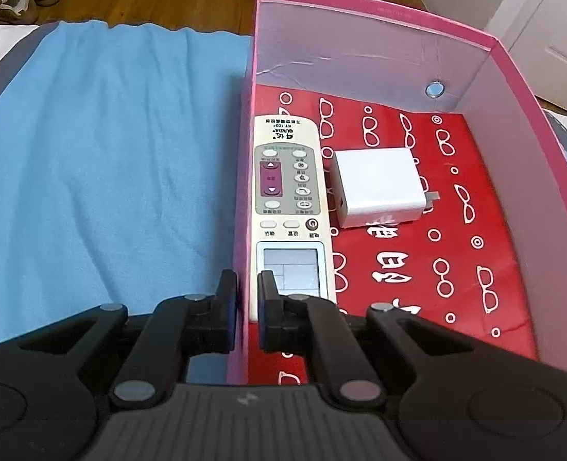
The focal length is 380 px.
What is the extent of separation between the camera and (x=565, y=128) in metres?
0.427

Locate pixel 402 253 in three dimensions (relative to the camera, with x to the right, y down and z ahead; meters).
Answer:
(0.079, 0.016, 0.247)

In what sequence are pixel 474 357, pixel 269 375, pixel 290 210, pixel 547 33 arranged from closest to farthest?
pixel 474 357, pixel 269 375, pixel 290 210, pixel 547 33

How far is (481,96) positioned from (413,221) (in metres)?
0.134

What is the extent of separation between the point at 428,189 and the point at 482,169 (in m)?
0.063

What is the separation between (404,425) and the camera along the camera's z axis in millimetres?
54

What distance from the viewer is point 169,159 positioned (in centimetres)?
26.3

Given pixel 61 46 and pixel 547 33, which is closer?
pixel 61 46

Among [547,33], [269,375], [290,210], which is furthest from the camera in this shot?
[547,33]

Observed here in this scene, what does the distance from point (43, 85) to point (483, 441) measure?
366 mm

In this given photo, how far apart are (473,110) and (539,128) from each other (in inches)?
3.38

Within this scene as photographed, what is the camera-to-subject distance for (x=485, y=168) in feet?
0.942

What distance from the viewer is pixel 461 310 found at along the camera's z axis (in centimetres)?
23.2

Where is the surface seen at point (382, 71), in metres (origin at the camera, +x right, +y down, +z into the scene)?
(0.082, -0.126, 0.286)

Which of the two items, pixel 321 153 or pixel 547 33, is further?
pixel 547 33

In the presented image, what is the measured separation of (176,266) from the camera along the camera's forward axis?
0.230 m

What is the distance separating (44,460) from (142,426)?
0.017 m

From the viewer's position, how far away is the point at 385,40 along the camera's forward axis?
26.4cm

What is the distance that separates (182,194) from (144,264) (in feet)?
0.181

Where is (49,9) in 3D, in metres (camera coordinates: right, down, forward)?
(-0.714, -0.674, 0.885)

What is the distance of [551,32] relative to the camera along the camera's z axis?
1.005 meters

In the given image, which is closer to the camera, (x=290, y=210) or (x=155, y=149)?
(x=290, y=210)

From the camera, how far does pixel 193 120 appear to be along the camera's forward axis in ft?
0.928
